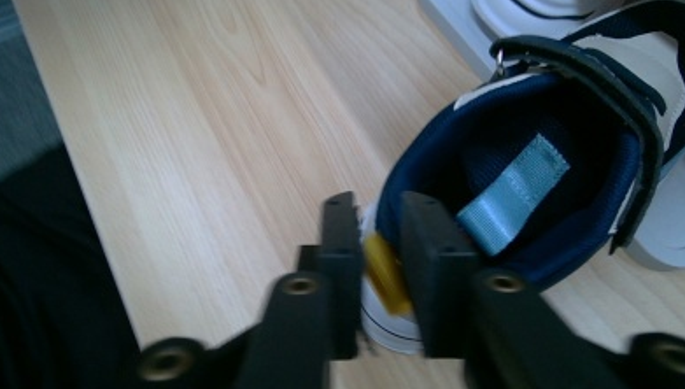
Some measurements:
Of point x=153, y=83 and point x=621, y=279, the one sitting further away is point x=153, y=83.
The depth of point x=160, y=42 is 26 centimetres.
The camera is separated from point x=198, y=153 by 23 centimetres.
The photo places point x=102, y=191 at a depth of 22 centimetres.
